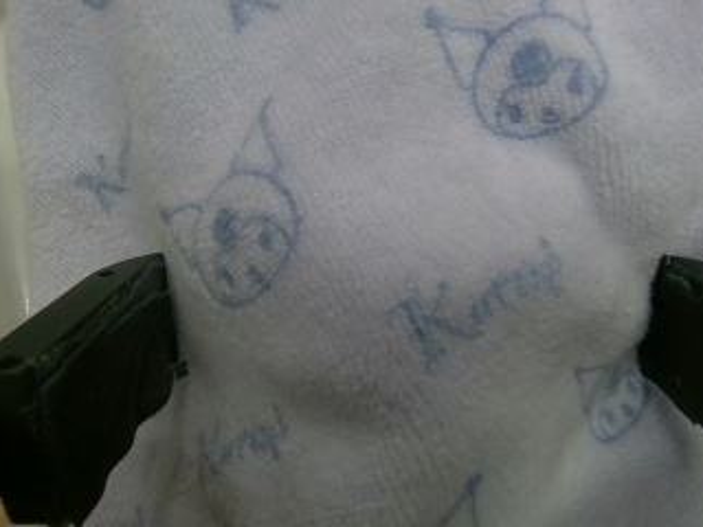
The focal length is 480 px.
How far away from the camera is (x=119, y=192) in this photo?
8.4 centimetres

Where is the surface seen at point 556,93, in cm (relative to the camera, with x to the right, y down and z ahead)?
(2.8, -2.4, 6.5)

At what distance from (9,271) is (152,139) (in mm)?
79

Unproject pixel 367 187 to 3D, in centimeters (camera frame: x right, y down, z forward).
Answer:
(0.2, -1.0, 6.4)

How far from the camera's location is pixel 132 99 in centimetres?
7.6

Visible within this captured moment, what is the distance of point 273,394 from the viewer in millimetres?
71

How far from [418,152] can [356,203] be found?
11 mm

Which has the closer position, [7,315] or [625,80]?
[625,80]

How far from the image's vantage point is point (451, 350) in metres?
0.06

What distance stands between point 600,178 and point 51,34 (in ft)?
0.30

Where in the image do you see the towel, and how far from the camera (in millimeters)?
[407,220], 62 millimeters

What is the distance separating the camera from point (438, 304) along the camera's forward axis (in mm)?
62

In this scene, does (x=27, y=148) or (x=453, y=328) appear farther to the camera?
(x=27, y=148)

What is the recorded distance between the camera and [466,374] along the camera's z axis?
0.07 metres

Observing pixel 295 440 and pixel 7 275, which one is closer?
pixel 295 440

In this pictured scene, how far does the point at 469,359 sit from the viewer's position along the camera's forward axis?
0.06 m

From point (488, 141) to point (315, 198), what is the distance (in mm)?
25

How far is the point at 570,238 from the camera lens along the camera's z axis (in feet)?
0.21
